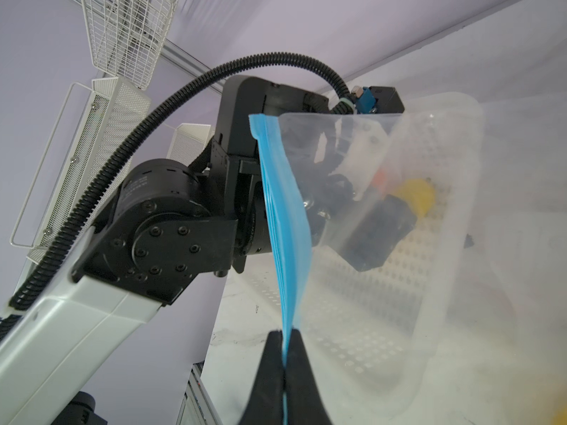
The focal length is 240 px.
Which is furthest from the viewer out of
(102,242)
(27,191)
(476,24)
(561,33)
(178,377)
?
(178,377)

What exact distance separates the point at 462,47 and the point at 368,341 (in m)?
0.39

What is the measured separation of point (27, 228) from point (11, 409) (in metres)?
0.47

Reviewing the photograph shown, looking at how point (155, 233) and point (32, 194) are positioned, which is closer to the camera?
point (155, 233)

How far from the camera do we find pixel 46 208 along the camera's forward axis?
47.3cm

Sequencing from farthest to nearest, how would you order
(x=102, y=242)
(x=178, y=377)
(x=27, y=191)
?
1. (x=178, y=377)
2. (x=27, y=191)
3. (x=102, y=242)

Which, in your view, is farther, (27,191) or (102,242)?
(27,191)

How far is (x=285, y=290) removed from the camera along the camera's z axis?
0.292ft

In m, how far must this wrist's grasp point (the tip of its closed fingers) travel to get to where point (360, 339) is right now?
0.28

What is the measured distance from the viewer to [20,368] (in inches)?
5.37

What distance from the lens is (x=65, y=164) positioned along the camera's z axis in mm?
479

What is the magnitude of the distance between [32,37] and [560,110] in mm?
822

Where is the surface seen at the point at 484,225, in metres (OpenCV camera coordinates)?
(0.213, 0.012, 0.254)

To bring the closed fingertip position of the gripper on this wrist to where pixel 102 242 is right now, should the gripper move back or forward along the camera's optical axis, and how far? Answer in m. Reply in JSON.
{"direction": "forward", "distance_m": 0.032}

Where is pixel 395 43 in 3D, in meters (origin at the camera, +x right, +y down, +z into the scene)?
(0.191, -0.272, 0.401)

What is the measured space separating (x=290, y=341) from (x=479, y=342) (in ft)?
0.83

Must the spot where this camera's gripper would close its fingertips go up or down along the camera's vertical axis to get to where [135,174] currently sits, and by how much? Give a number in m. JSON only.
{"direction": "up", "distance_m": 0.070}

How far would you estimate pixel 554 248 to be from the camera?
0.21 m

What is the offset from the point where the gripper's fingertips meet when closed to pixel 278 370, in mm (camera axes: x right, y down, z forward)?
(0, -4, -23)

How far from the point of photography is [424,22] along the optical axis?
357 mm

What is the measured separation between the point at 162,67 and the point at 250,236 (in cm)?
62.8

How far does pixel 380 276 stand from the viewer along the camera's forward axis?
325 mm

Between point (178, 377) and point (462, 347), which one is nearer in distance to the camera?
point (462, 347)

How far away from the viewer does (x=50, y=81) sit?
18.47 inches

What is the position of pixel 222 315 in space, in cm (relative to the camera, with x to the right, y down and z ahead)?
(-16.2, 25.3, 63.5)

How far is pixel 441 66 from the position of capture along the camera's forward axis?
333mm

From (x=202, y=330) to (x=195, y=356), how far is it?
2.63 inches
